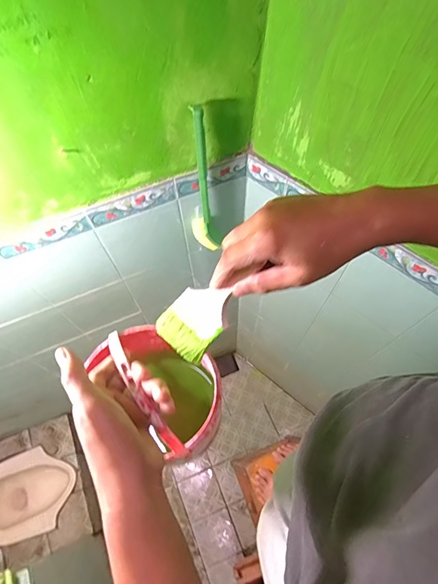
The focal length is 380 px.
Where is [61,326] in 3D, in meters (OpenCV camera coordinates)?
(-0.496, 0.109, 1.181)

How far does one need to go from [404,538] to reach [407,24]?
558mm

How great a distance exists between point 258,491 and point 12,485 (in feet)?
4.790

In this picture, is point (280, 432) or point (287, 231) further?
point (280, 432)

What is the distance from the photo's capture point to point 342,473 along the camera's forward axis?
340 mm

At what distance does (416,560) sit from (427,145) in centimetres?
54.9

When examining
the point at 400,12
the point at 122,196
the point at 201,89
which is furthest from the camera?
the point at 122,196

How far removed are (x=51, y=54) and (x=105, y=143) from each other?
0.565ft

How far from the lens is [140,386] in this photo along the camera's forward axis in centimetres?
37.7

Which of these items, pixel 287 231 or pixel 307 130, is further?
pixel 307 130

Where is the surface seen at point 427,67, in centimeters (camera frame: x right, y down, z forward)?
(26.7, -28.9, 48.2)

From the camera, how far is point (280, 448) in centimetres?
129.4

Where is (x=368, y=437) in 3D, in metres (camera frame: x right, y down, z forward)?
(0.136, 0.132, 0.341)

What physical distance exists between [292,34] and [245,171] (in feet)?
1.057

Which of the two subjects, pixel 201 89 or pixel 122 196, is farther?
pixel 122 196

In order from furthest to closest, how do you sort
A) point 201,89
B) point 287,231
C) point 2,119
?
point 201,89
point 2,119
point 287,231

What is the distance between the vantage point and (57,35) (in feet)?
1.669

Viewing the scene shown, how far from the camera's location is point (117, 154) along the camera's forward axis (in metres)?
0.721

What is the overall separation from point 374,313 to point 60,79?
0.876 meters

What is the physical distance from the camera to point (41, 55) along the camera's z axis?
0.521 metres

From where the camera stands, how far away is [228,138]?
80.1 centimetres

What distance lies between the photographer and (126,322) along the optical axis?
1.307m

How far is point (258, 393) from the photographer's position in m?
2.154
